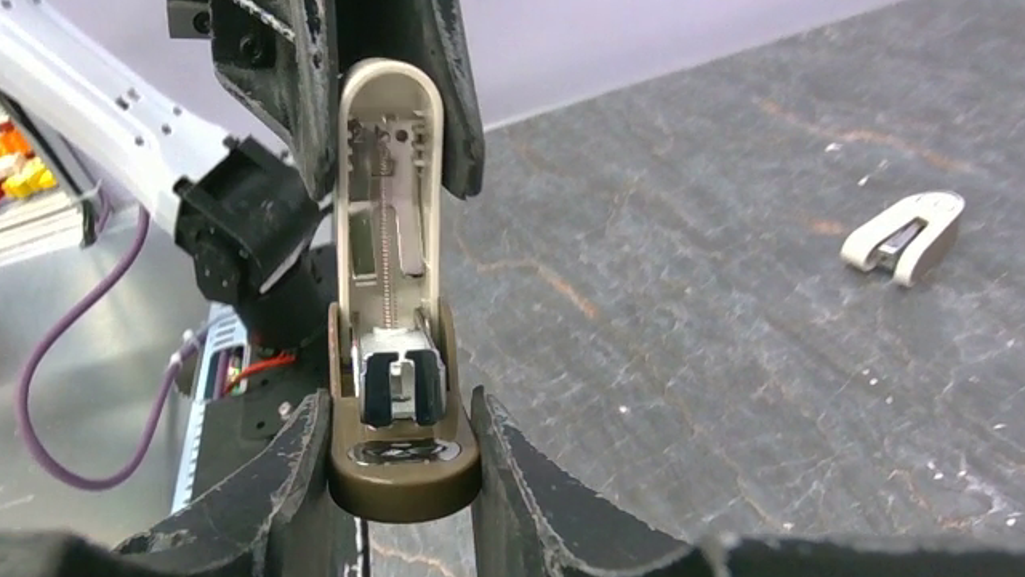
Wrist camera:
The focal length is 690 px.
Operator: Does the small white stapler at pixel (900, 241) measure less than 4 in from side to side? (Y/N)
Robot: Y
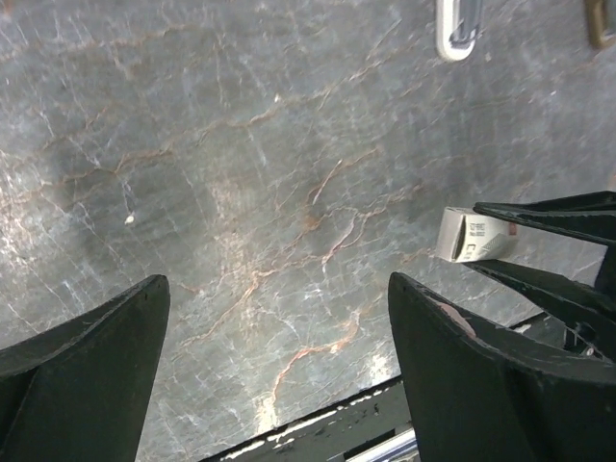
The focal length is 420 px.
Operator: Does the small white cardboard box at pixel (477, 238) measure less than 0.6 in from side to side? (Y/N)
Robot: N
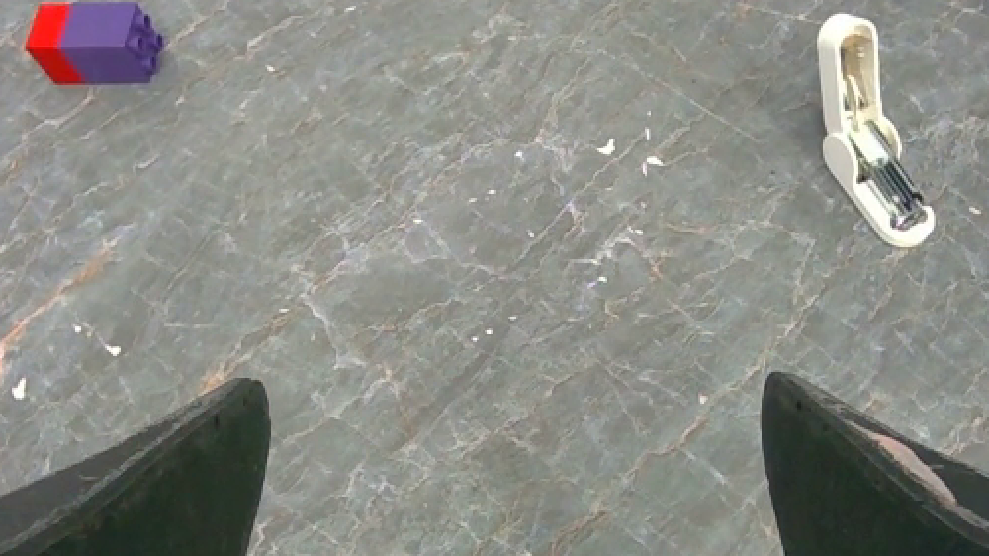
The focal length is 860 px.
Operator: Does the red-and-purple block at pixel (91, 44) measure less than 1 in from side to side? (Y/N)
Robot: N
